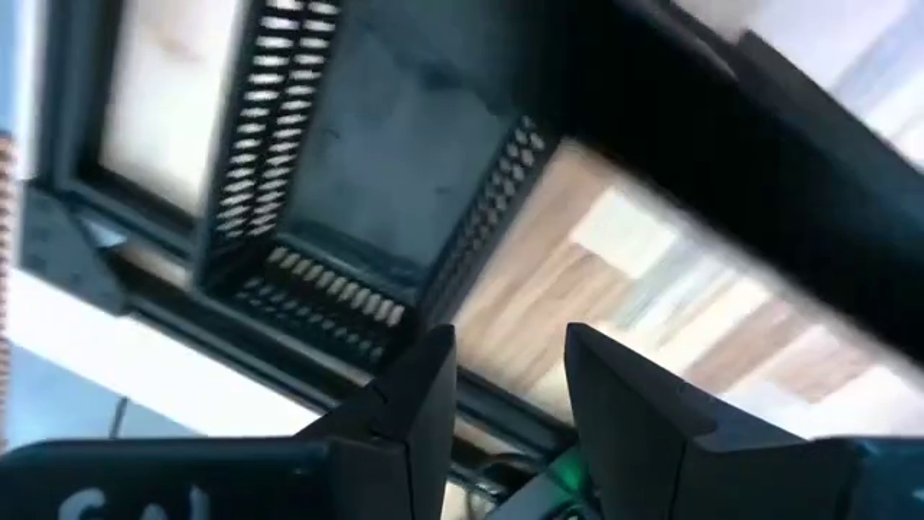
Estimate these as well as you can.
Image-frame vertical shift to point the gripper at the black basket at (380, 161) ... up
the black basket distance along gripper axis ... 13.3 centimetres
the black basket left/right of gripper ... left
